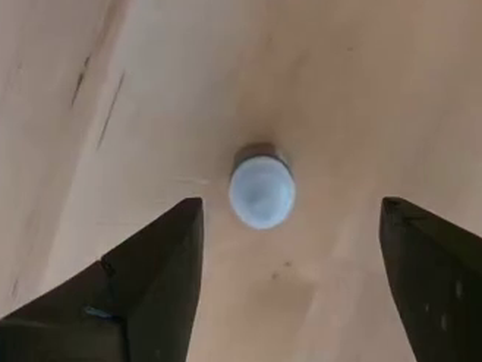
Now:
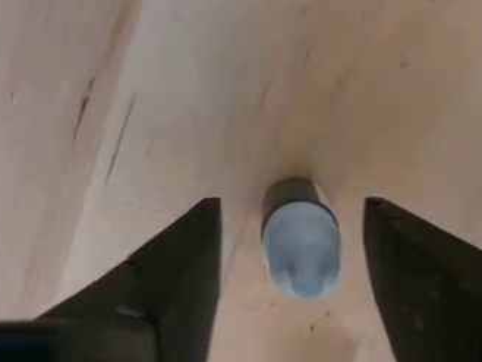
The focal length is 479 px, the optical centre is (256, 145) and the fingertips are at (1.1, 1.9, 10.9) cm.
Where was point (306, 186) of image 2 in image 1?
[267, 147]
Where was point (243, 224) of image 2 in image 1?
[215, 186]
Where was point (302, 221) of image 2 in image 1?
[262, 172]
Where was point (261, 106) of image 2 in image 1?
[232, 83]
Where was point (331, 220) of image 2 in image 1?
[287, 172]
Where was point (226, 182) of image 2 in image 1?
[200, 148]
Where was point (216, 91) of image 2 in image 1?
[193, 70]
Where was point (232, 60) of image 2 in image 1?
[207, 44]
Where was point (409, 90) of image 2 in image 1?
[354, 71]
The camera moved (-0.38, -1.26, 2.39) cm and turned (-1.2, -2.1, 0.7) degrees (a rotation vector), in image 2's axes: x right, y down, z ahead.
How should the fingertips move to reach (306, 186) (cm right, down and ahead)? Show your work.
Same point in image 1: (267, 147)
Lens distortion: small
With the camera's turn undone = (267, 147) rotated by (1.2, 2.1, -0.7) degrees = (285, 137)
Shift in y = 137 - 186 = -49 px
Pixels from centre = 137 - 145 = -8 px
Depth = (focal length × move down - pixels from centre × move ahead) / shift = (479 × (-1.26) - (-8) × 2.39) / (-49) = (-603.54 - (-19.12)) / (-49) = -584.42 / (-49) = 11.9 cm
Right of the camera = (x - centre x) × depth / focal length = (306 - 256) × 11.9 / 479 = 1.2 cm
Down from the camera = (y - centre y) × depth / focal length = (186 - 145) × 11.9 / 479 = 1.0 cm
From the fingertips = (right, down, depth) - fingertips = (1.2, 1.0, 11.9) - (1.1, 1.9, 10.9) = (0.1, -0.9, 1.0) cm
If I closed now, would that point be between the fingertips? maybe
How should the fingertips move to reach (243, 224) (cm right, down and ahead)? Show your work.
Same point in image 1: (215, 186)
Lens distortion: small
With the camera's turn undone = (215, 186) rotated by (1.2, 2.1, -0.7) degrees = (233, 176)
Shift in y = 176 - 224 = -48 px
Pixels from centre = 176 - 145 = 31 px
Depth = (focal length × move down - pixels from centre × move ahead) / shift = (479 × (-1.26) - 31 × 2.39) / (-48) = (-603.54 - 74.09) / (-48) = -677.63 / (-48) = 14.1 cm
Right of the camera = (x - centre x) × depth / focal length = (243 - 256) × 14.1 / 479 = -0.4 cm
Down from the camera = (y - centre y) × depth / focal length = (224 - 145) × 14.1 / 479 = 2.3 cm
From the fingertips = (right, down, depth) - fingertips = (-0.4, 2.3, 14.1) - (1.1, 1.9, 10.9) = (-1.5, 0.4, 3.2) cm
If I closed now, would that point be between the fingertips? no
